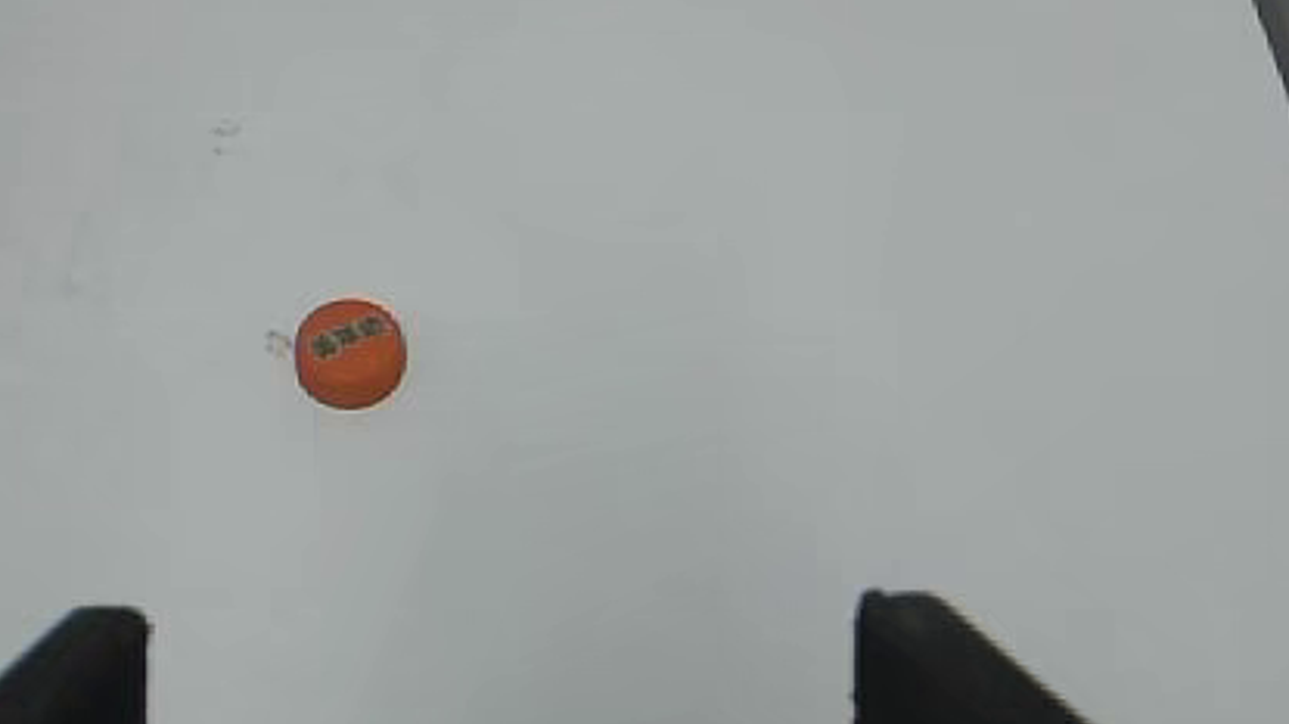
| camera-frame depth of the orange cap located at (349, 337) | 40 centimeters |
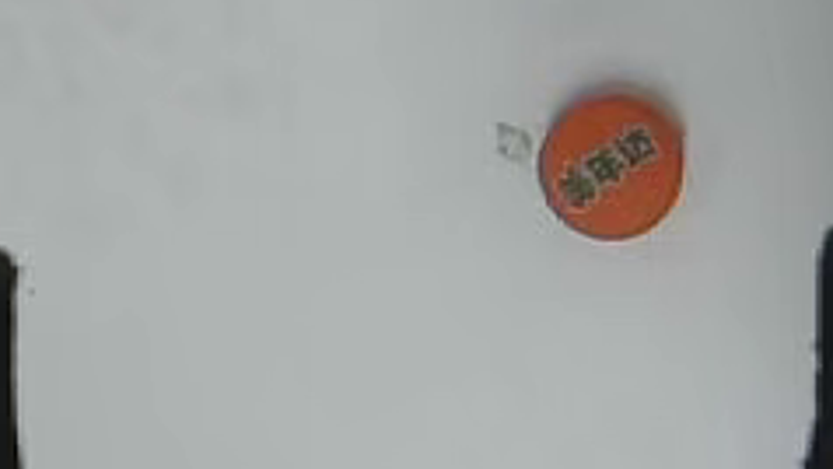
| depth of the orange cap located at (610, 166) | 34 centimeters |
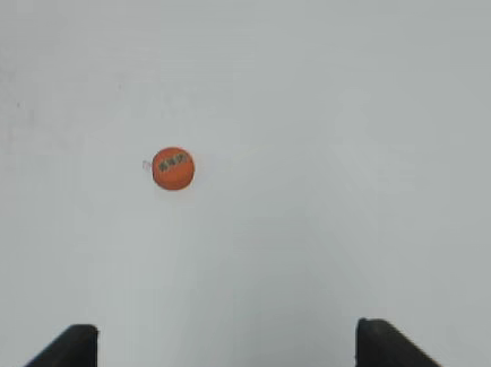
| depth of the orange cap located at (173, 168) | 37 centimeters |
